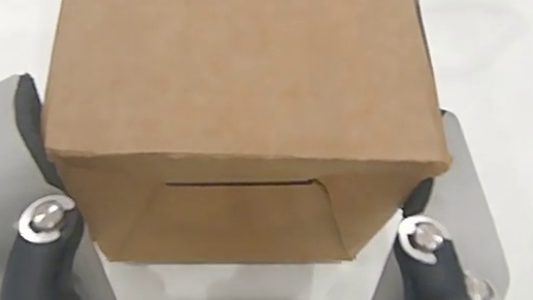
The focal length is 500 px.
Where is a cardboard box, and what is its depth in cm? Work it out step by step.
Position in the image: (243, 47)
Opposite edges: (58, 26), (421, 26)
Size in the image = 421 - 58 = 363 px
Physical size: about 8.1 cm
Depth = focal length * physical size / size in the image = 500 * 8.1 / 363 = 11.2 cm
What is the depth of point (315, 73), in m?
0.102
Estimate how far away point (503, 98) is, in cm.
20.7
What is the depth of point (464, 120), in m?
0.200
